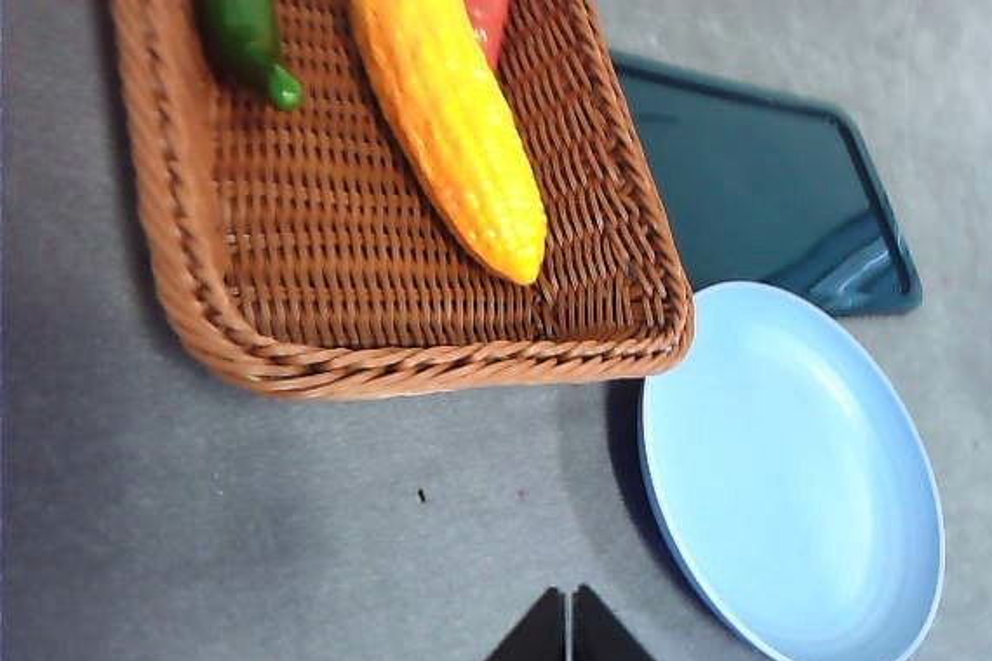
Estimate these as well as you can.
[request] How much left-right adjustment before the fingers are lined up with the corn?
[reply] Should be 4.7 cm left.
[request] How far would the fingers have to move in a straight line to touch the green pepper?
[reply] Around 25.8 cm, I'd say.
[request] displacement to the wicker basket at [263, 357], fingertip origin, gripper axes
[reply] 8.5 cm left, 1.1 cm up and 10.4 cm forward to reach the wicker basket.
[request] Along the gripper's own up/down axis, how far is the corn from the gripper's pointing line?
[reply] Target offset 6.8 cm up.
